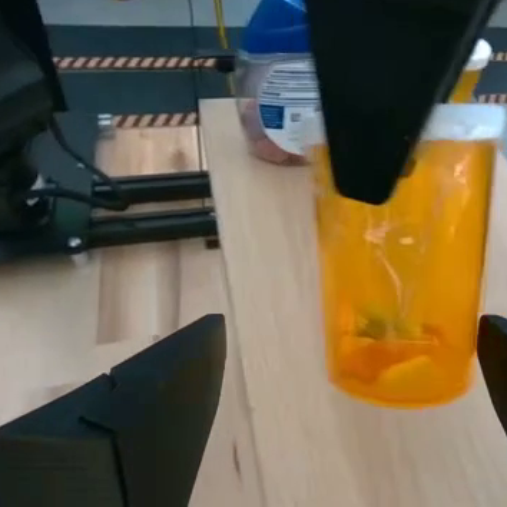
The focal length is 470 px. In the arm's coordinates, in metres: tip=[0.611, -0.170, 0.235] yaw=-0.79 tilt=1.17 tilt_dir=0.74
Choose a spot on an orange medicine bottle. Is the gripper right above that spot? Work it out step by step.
Orange medicine bottle: pixel (410, 264)
Spot straight below the gripper: (348, 367)
Offset right in the image ≈ 0.011 m
Offset up in the image ≈ 0.011 m
Image right, in the arm's axes = (cos(yaw), sin(yaw)) = (cos(-0.79), sin(-0.79)) = (0.704, -0.710)
Image up, in the arm's axes = (-sin(yaw), cos(yaw)) = (0.710, 0.704)
Move = offset right * image right + offset up * image up = 0.011 * (0.704, -0.710) + 0.011 * (0.710, 0.704) = (0.016, 0.000) m
New position = tip + move = (0.611, -0.170) + (0.016, 0.000) = (0.627, -0.170) m
Length of the move = sqrt(0.016^2 + 0.000^2) = 0.016 m
Lined up (within 0.02 m)? 0.016 < 0.02, so yes
